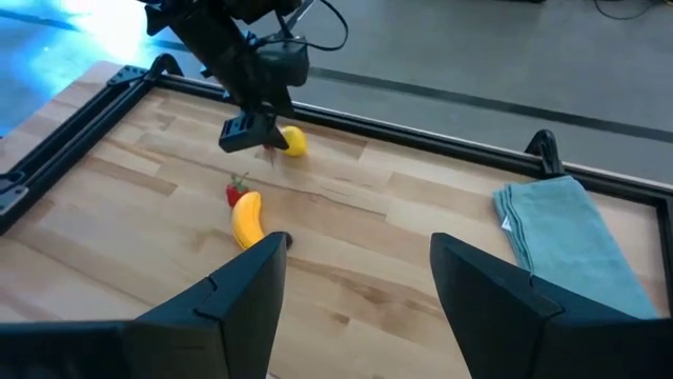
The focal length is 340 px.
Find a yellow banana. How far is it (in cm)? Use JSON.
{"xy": [246, 225], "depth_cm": 44.4}
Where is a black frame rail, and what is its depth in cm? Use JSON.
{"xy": [64, 147], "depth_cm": 58.0}
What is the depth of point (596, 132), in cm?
164.8
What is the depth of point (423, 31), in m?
2.24
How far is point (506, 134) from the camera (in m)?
1.69
